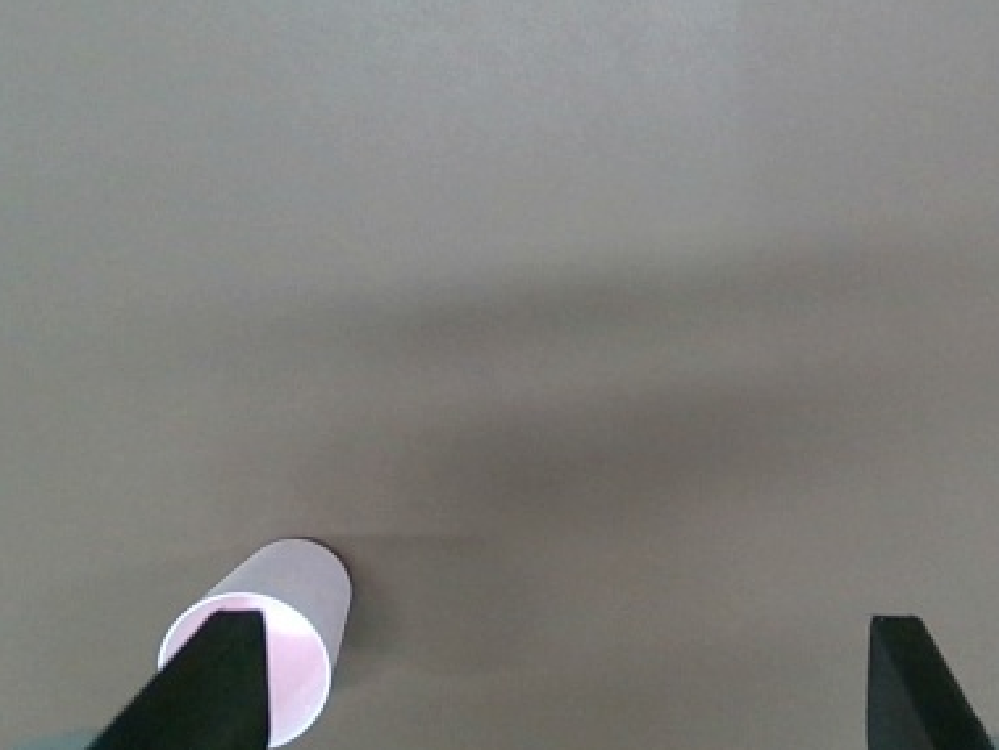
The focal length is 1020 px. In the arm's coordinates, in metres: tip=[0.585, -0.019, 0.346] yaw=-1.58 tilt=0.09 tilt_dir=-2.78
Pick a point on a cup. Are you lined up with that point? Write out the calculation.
Cup: at (293, 582)
Where the gripper would land: (592, 255)
Offset right in the image ≈ -0.142 m
Offset up in the image ≈ -0.139 m
Image right, in the arm's axes = (cos(yaw), sin(yaw)) = (cos(-1.58), sin(-1.58)) = (-0.009, -1.000)
Image up, in the arm's axes = (-sin(yaw), cos(yaw)) = (1.000, -0.009)
Move = offset right × image right + offset up × image up = -0.142 × (-0.009, -1.000) + (-0.139) × (1.000, -0.009) = (-0.138, 0.143) m
New position = tip + move = (0.585, -0.019) + (-0.138, 0.143) = (0.447, 0.124) m
Length of the move = √((-0.138)² + 0.143²) = 0.199 m
Lined up (within 0.02 m)? 0.199 ≥ 0.02, so no
